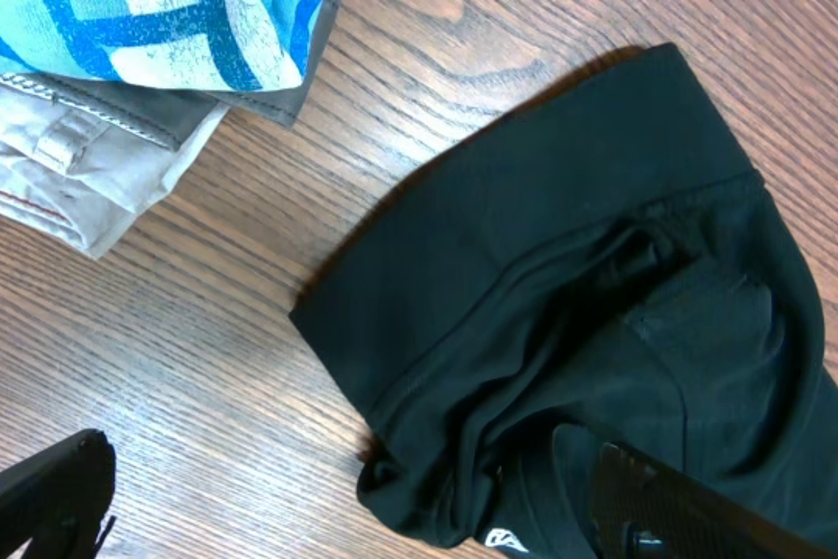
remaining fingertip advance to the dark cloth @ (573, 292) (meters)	0.12
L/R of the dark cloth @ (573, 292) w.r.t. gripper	right
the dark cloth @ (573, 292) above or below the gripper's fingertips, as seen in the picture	above
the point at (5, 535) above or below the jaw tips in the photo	below
